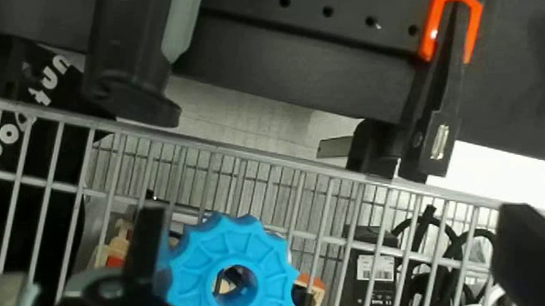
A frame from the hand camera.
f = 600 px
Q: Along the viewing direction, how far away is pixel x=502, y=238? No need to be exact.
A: 162 millimetres
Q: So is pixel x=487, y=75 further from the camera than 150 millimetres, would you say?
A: yes
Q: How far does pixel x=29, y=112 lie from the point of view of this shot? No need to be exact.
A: 363 millimetres
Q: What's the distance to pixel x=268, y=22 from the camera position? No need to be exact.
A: 350 millimetres
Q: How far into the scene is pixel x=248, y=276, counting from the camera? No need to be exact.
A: 365 millimetres
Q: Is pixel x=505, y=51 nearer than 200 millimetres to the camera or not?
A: no
